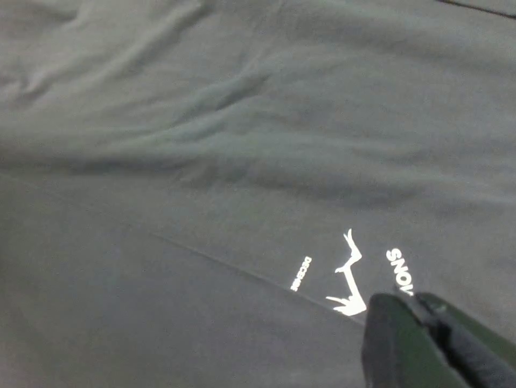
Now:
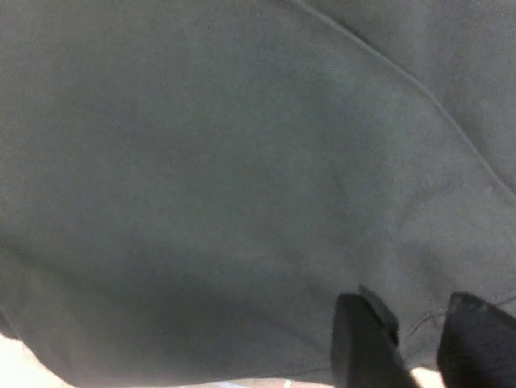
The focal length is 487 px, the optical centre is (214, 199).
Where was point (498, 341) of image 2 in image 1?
on the gripper
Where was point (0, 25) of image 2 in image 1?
[170, 214]
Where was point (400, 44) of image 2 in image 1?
[432, 258]
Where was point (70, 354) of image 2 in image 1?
out of view
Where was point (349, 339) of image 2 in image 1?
on the gripper
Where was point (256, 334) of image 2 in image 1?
out of view
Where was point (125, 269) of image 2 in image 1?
out of view
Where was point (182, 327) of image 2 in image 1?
out of view
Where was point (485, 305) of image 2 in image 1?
on the gripper
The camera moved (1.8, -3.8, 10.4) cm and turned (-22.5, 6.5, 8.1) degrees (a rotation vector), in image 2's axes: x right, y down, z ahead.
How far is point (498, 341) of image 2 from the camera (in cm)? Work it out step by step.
Same point in image 1: it moves with the camera, so can't triangulate
Estimated depth ≈ 10.1 cm
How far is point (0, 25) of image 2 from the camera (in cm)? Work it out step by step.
Same point in image 1: (170, 214)
Lens distortion: small
Corrected for the turn = (170, 214) rotated by (22.5, -6.5, -8.1) degrees = (96, 25)
Parallax in x = 96 - 0 = 96 px
Pixels from centre = 96 - 214 = -118 px
Depth = (focal length · move right - pixels from centre · move ahead) / parallax = (487 · 1.8 - (-118) · 10.4) / 96 = (876.6 - (-1227.2)) / 96 = 2103.8 / 96 = 21.9 cm
